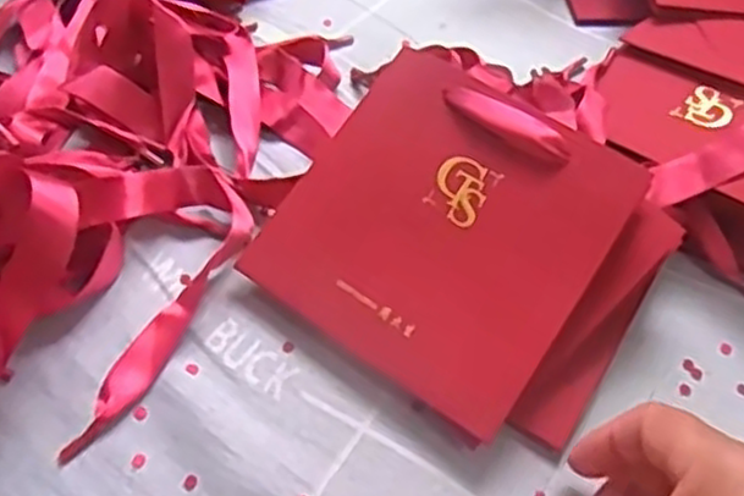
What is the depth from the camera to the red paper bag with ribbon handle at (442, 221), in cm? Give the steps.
Opposite edges: (525, 102), (355, 357)
Actual size parallel to the image plane: about 14.0 cm
Size in the image = sqrt((525 - 355)^2 + (357 - 102)^2) = 306 px
Focal length: about 860 px
Depth = focal length * actual size / size in the image = 860 * 14.0 / 306 = 39.3 cm
